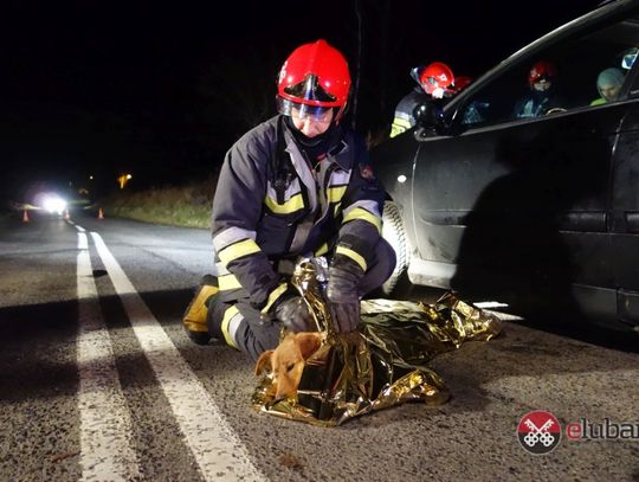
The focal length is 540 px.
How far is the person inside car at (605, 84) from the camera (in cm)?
319.7
